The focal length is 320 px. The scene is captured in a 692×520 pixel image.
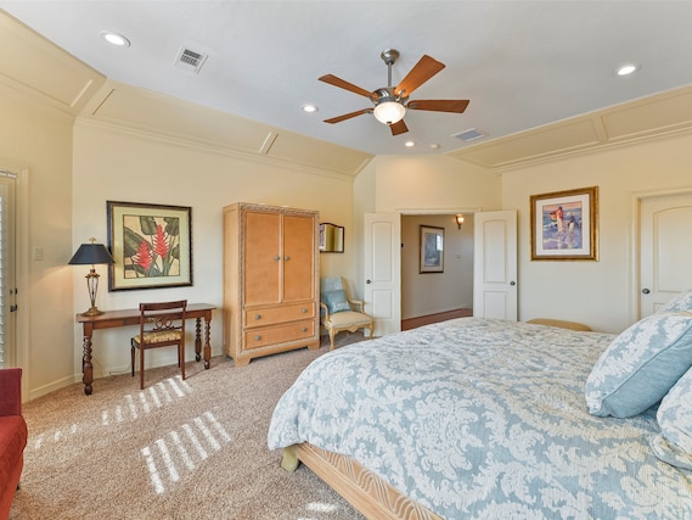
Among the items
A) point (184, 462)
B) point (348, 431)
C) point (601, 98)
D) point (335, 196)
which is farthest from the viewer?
point (335, 196)

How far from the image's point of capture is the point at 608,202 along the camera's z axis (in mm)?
3868

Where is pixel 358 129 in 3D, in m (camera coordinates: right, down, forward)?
(0.16, -1.60, 3.95)

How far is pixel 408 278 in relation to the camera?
6328 mm

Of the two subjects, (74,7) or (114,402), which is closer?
(74,7)

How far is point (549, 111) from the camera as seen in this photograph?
335 cm

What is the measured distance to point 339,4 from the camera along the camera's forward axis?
1987 mm

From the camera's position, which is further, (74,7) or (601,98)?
(601,98)

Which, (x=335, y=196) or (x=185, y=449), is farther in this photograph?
(x=335, y=196)

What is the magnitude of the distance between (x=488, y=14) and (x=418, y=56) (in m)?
0.55

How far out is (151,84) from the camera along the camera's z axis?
3.04m

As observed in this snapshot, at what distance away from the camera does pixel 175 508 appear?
1.64 meters

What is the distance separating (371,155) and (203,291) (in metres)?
3.08

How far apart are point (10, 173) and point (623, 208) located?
6178mm

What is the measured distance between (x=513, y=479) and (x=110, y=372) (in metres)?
3.86

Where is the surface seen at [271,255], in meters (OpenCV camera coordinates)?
(-0.90, -0.06, 3.94)

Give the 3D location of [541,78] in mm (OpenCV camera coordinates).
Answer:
(1710, -1578, 2735)

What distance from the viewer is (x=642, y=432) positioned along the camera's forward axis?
1.00m

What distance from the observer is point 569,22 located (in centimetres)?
207

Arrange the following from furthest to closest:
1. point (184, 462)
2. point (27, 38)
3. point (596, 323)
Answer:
point (596, 323) > point (27, 38) > point (184, 462)

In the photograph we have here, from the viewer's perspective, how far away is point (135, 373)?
11.4 ft

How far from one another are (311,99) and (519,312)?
402cm

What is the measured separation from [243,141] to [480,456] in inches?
160
